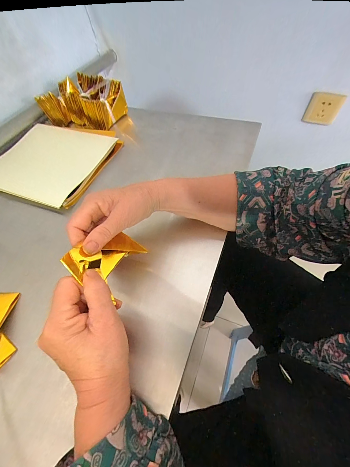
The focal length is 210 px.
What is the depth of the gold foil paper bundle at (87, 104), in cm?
54.9
